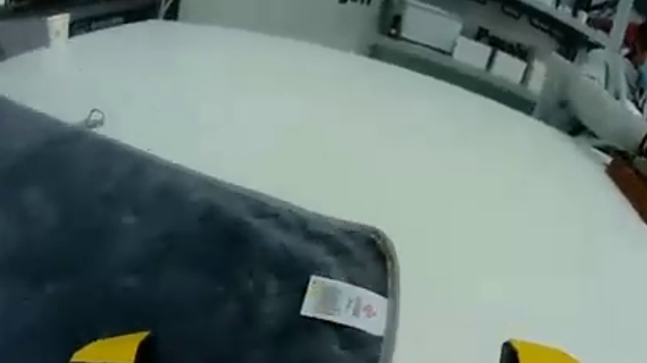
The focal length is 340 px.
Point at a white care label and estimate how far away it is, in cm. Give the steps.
Location: (344, 303)
Opposite edges: (306, 293), (386, 316)
Span in the image = √((386 − 306)² + (316 − 293)²) = 83 px
Actual span ≈ 5.1 cm
Depth = focal length × actual span / span in the image = 340 × 5.1 / 83 = 20.9 cm
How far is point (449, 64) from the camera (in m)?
1.898
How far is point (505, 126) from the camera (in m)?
0.657
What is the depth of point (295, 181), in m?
0.309
